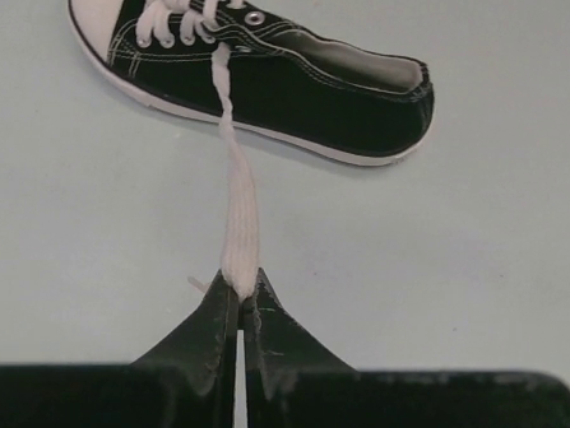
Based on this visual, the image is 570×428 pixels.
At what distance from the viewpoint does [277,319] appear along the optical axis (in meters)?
0.103

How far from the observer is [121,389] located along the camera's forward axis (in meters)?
0.033

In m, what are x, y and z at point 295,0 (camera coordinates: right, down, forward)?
(0.006, -0.141, 0.332)

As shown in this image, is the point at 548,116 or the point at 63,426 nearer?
the point at 63,426

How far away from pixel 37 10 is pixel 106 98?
101 mm

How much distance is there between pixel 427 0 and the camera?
1.026ft

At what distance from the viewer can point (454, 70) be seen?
0.305 meters

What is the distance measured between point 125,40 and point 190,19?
0.183 ft

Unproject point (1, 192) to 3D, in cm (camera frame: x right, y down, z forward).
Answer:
(-21.8, -1.6, 36.7)

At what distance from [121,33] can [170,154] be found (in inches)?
3.26

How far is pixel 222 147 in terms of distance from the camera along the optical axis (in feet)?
1.087

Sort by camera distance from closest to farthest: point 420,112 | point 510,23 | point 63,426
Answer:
point 63,426, point 420,112, point 510,23

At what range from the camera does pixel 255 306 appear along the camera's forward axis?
0.366 feet

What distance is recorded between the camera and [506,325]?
284mm

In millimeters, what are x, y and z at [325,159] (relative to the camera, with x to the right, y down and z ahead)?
(25, -34, 316)

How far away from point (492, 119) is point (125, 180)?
0.239 metres

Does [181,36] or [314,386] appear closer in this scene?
[314,386]

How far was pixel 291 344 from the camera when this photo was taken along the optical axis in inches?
3.54

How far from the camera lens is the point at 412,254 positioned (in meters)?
0.299

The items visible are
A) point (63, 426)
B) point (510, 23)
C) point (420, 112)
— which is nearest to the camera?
point (63, 426)

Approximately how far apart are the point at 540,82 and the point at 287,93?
14.4cm

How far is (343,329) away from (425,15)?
197 millimetres

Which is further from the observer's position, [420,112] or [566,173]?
[566,173]
